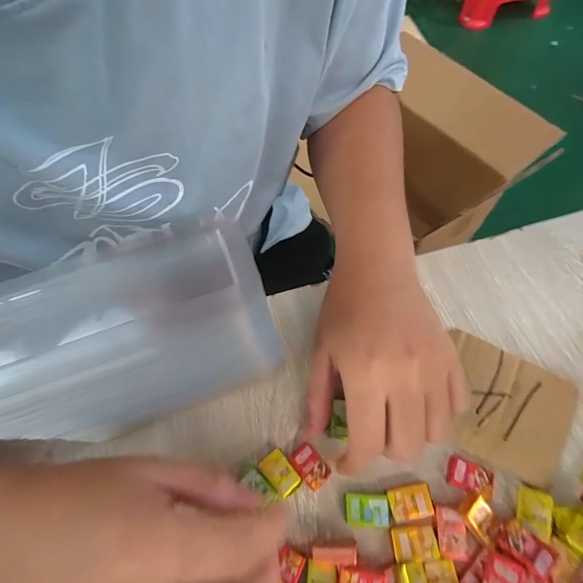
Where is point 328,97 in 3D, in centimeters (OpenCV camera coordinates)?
(3.4, -17.9, 30.5)

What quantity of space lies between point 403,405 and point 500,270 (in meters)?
0.170

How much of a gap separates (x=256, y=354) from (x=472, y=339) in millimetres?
166

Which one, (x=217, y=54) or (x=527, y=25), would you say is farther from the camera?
(x=527, y=25)

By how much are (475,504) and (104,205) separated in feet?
1.017

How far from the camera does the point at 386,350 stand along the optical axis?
0.618ft

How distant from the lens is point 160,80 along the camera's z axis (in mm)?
196

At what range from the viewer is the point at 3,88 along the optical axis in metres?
0.169

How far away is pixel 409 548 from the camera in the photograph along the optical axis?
0.195 metres

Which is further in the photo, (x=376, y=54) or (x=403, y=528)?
(x=376, y=54)

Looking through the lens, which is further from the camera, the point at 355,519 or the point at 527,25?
the point at 527,25

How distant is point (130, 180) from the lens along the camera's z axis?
0.237 m

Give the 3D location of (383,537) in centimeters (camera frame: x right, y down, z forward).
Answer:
(5.8, 15.4, 20.7)

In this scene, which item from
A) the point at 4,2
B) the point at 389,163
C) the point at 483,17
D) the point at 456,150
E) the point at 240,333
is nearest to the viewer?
the point at 4,2

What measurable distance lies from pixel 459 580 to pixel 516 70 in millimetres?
2246

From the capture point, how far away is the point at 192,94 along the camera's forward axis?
209 mm

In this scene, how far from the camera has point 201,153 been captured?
24.3 centimetres

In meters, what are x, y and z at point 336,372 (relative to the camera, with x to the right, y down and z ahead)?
(0.030, 0.055, 0.224)

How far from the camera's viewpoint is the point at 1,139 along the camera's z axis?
185mm

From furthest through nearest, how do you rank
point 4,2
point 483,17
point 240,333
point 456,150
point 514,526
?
point 483,17 → point 456,150 → point 240,333 → point 514,526 → point 4,2

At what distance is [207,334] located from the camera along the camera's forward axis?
26.0 centimetres

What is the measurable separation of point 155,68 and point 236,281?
0.503 feet

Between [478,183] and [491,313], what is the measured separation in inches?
25.00
